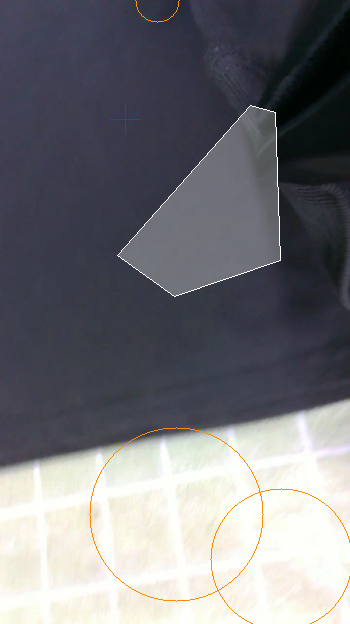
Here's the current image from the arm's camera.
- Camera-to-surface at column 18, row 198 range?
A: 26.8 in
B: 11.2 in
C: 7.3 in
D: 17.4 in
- B
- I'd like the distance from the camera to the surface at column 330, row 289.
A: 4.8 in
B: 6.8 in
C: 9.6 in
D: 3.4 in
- C
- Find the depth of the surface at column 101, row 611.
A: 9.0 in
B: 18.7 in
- A
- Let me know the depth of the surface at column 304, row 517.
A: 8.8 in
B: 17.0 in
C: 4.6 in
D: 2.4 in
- A
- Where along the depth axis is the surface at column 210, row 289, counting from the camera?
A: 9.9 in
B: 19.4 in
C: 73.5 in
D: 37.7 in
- A
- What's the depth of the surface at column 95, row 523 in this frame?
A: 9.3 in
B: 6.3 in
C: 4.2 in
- A
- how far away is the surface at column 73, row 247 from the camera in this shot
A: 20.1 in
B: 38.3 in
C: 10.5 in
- C
